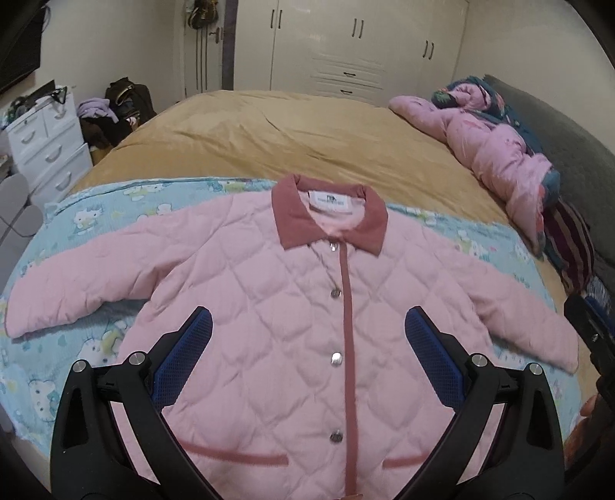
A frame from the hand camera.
**Which is nearer to the camera, would you say: the pink quilted jacket located at (292, 319) or the tan bedspread located at (277, 134)?
1: the tan bedspread
2: the pink quilted jacket**
2

**In three-dimensional space, how far apart are the pink quilted jacket located at (292, 319) and the tan bedspread located at (277, 134)?
1: 66.9 centimeters
2: 103.2 centimeters**
1

**Not the pixel distance, the real one: how far is the point at (334, 342) from the point at (375, 322)?
1: 4.5 centimeters
2: 2.0 centimeters
3: 3.0 centimeters
4: 6.7 centimeters**
4

**i need the depth for the point at (334, 342)
1: 58.8 centimeters
2: 40.5 centimeters
3: 85.2 centimeters
4: 27.9 centimeters**
4

**Distance of the point at (375, 322) from camera < 74 centimeters?
1: Yes
2: No**
1

